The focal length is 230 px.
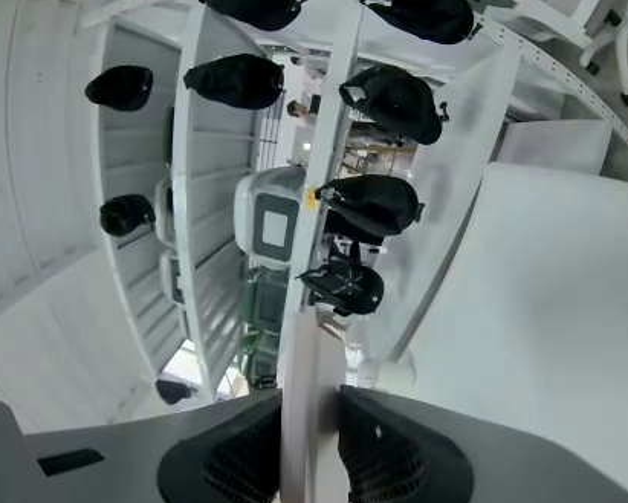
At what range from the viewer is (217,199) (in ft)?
3.148

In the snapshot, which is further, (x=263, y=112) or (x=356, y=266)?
(x=263, y=112)

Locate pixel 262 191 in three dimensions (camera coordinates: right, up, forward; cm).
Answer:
(-16.0, 18.7, 71.0)

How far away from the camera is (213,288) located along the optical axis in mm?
1073

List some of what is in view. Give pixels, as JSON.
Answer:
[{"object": "calculator", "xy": [312, 393]}]

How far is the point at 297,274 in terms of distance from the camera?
2.356 feet

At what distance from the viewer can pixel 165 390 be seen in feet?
3.753

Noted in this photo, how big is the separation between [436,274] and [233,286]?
1145mm

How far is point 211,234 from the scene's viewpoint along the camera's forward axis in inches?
38.18

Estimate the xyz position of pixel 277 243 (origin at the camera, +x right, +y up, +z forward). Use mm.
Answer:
(-125, 27, 792)

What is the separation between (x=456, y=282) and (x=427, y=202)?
1.400ft

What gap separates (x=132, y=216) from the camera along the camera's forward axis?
69.0cm

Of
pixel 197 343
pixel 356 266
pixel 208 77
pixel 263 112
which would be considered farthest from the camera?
pixel 263 112

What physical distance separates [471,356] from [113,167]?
4.190 ft

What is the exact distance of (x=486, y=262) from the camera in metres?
0.356

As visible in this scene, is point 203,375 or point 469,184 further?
point 203,375

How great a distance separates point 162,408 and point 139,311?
112.38 inches

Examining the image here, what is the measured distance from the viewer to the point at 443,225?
61.5cm
